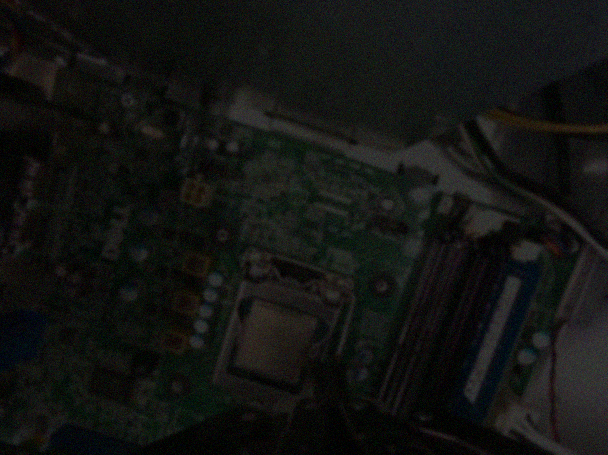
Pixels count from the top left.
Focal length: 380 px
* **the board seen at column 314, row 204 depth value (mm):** 170
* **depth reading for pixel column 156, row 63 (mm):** 145
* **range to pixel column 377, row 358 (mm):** 177
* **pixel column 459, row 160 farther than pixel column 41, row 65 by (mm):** 40
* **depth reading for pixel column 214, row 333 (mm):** 173
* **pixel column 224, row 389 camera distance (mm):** 179
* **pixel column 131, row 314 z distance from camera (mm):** 175
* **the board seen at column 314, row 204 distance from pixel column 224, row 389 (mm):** 98
